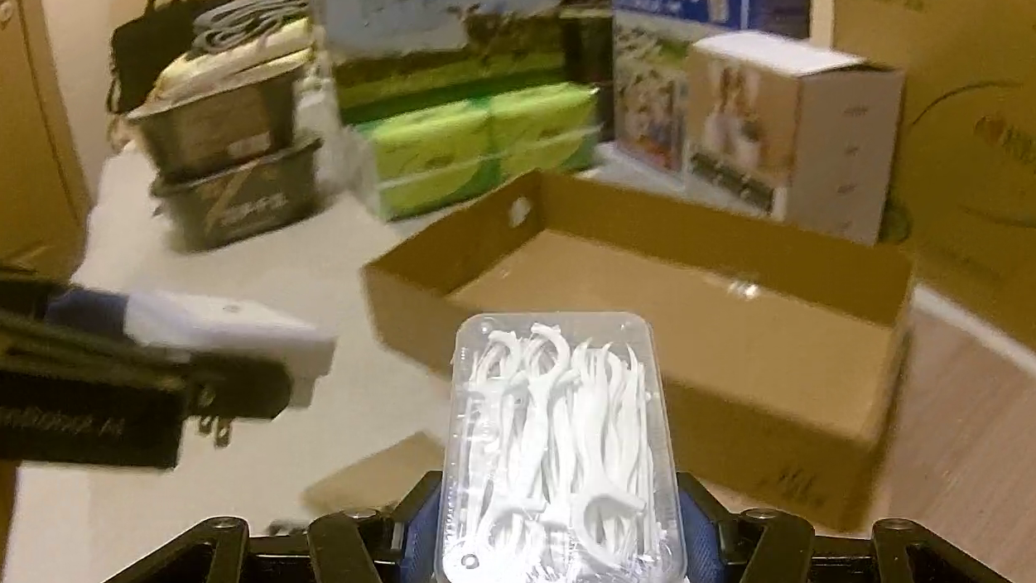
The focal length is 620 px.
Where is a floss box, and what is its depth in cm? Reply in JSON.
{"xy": [557, 469], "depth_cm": 12.9}
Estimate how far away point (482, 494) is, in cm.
12.5
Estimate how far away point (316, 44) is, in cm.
59.8
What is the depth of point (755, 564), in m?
0.079
